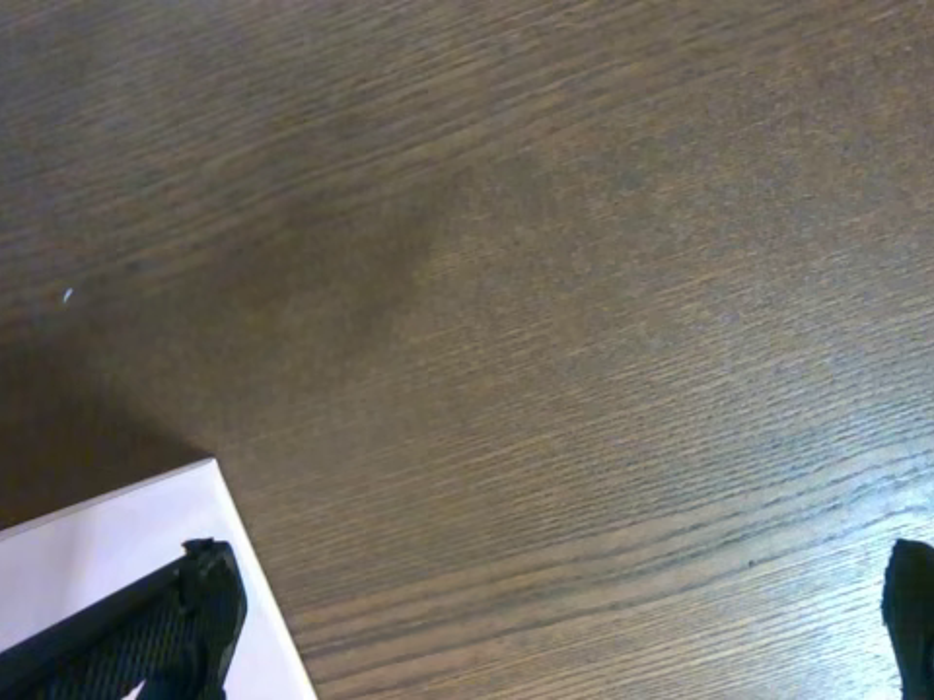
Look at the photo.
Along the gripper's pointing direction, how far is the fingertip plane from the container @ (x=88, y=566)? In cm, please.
It's 11 centimeters.
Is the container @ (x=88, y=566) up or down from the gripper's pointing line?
The gripper should go down.
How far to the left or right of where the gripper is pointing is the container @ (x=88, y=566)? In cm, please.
17 centimeters left, more or less.
